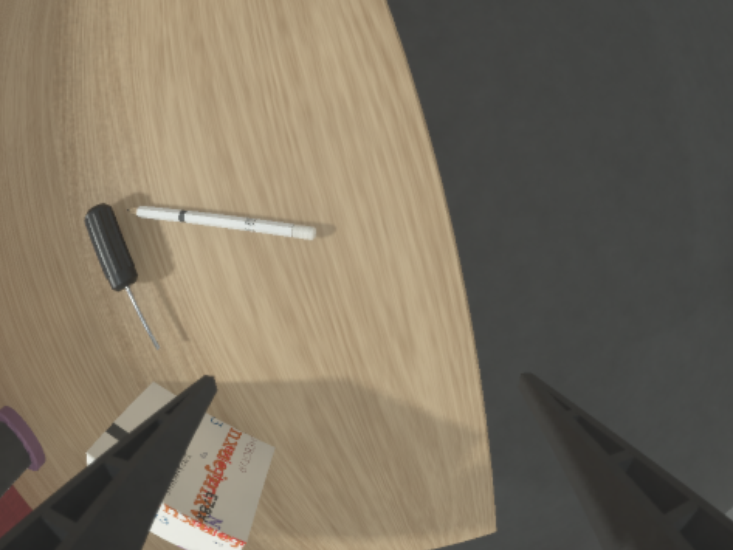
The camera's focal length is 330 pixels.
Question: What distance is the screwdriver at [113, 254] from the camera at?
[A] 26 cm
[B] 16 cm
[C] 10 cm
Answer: B

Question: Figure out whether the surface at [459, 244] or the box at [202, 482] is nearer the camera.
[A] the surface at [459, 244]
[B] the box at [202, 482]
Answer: B

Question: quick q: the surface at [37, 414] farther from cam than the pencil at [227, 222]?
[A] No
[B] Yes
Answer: B

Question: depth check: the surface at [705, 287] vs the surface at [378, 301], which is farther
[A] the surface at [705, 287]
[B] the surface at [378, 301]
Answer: A

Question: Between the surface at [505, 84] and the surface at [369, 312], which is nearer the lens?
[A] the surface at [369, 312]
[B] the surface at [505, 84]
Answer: A

